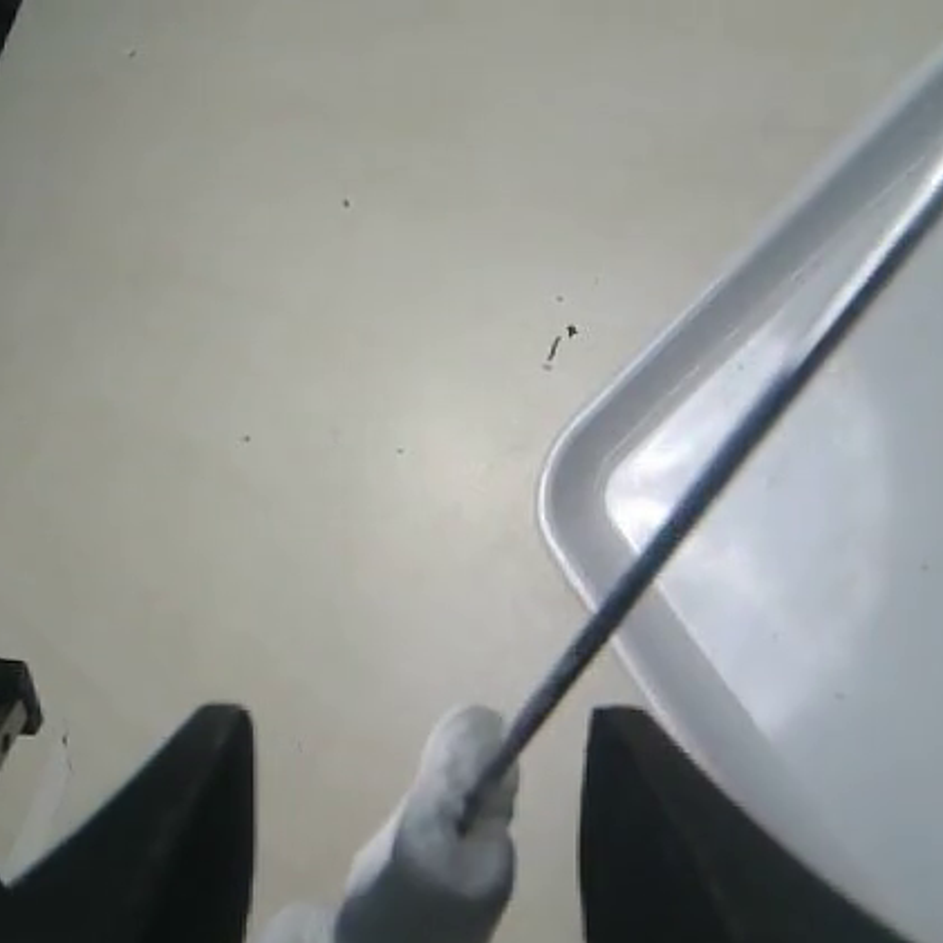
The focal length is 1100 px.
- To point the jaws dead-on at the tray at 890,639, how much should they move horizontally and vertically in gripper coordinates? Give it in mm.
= right 113, then down 54
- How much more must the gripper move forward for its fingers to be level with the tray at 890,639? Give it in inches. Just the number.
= 5.3
